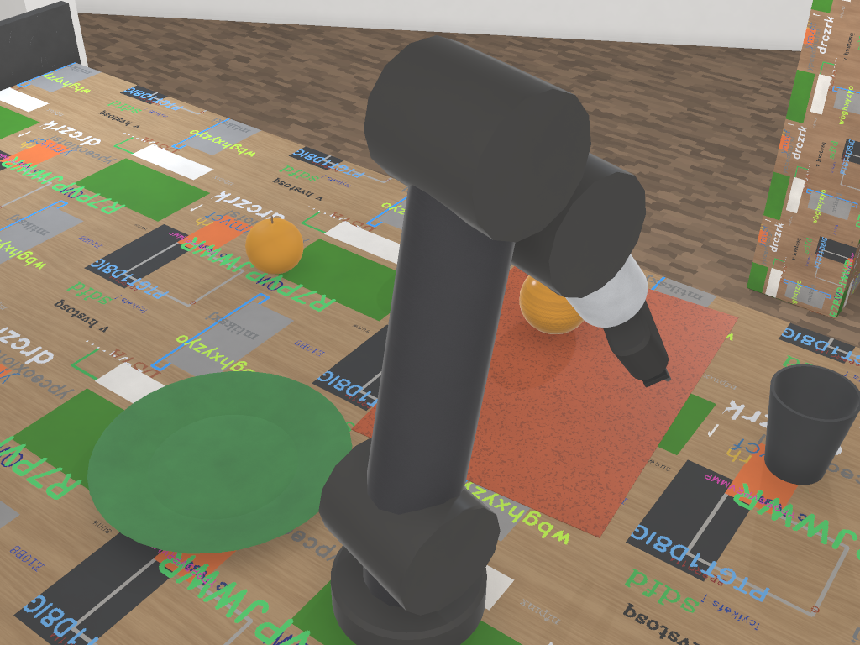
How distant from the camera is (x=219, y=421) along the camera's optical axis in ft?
3.435

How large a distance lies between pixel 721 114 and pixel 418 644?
275.5 cm

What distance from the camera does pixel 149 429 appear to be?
3.370 feet

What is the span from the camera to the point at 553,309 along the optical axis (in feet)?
3.700

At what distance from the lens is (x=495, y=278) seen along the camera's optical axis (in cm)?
67.9

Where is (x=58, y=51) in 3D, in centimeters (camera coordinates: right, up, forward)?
(-63.8, 46.5, 176.6)

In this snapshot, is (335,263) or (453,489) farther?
(335,263)

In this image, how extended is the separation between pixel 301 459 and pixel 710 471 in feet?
1.306

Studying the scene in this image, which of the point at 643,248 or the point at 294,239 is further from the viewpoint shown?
the point at 643,248

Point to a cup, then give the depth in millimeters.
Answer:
(799, 435), 942 millimeters

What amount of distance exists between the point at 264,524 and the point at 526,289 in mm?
404

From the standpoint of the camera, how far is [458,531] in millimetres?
769

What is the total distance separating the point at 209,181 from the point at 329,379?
482 millimetres

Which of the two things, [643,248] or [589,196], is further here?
[643,248]

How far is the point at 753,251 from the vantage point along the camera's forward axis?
2594 millimetres

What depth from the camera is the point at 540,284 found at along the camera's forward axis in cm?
113.6

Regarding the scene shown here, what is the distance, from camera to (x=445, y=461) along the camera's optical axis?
2.447ft

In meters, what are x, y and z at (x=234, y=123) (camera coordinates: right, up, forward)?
(-0.306, 0.313, 1.612)
